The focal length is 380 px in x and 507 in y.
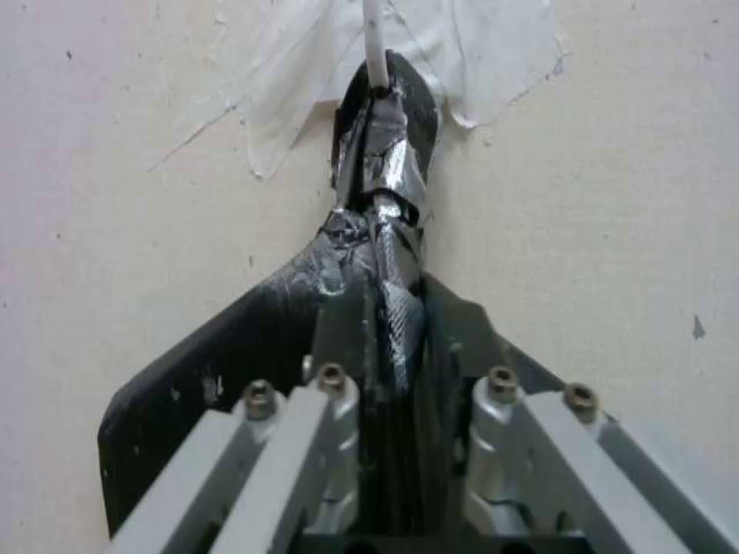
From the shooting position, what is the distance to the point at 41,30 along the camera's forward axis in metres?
0.20

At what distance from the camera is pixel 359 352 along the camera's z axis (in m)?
0.09

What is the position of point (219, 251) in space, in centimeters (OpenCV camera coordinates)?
(-7.5, -1.0, 18.7)

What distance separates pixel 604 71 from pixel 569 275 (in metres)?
0.06

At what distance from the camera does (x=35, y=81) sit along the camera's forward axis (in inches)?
7.84

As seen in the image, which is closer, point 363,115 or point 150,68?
point 363,115

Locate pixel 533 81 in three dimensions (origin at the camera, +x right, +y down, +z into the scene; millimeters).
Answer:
(67, -60, 151)

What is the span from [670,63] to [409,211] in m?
0.11

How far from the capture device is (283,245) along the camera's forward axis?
0.18 metres

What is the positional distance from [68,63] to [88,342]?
113 mm

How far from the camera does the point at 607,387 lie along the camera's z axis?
0.512 ft

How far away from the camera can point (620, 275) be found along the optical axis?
15.1cm

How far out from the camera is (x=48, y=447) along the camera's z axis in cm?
22.1

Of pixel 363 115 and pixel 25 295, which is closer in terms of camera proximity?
pixel 363 115

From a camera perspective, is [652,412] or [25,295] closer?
[652,412]

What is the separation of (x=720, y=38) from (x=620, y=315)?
0.08 m

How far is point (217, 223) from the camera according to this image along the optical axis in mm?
186
